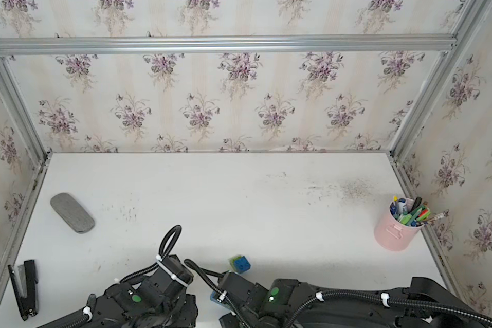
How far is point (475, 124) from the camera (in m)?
0.94
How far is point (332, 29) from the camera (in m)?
0.97
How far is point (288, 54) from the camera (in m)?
1.02
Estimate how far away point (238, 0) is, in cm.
91.4
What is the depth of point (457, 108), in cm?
100.3
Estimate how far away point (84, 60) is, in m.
1.01
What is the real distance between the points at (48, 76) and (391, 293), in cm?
98.5
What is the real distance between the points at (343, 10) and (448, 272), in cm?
73.9
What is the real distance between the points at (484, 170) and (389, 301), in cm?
63.5
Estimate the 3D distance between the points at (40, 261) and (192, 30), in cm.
71.2
